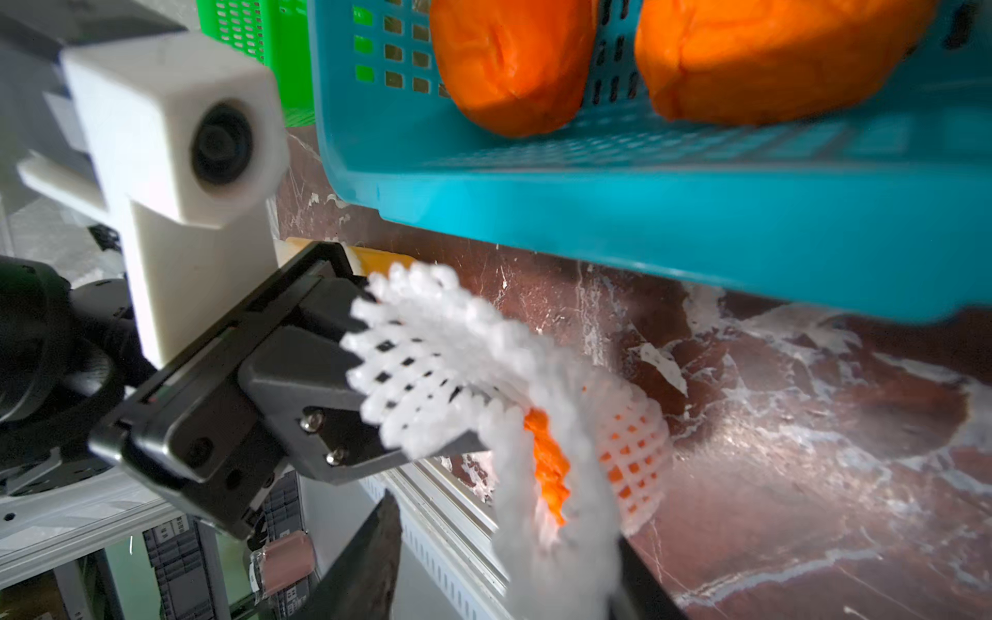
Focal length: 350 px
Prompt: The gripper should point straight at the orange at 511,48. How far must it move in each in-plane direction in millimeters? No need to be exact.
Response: right by 9 and up by 112

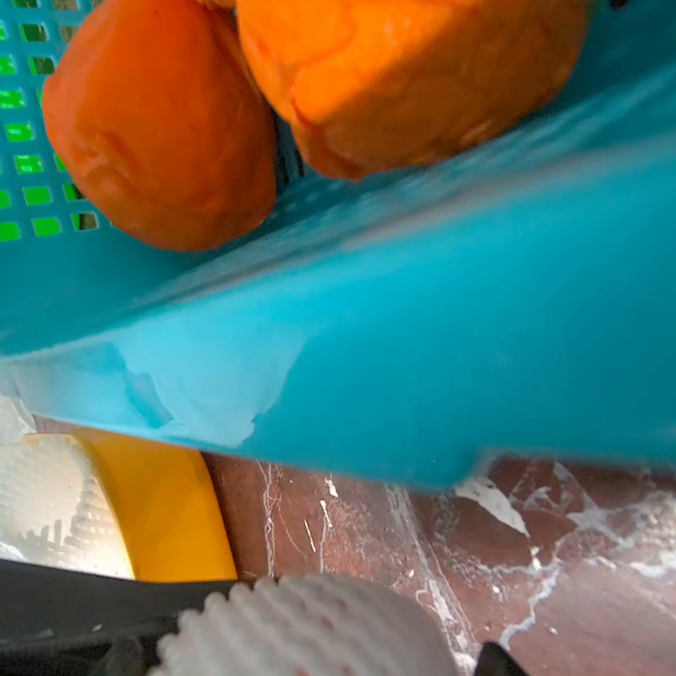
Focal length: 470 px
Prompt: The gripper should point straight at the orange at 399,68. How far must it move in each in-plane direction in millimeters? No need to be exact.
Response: right by 15 and up by 98

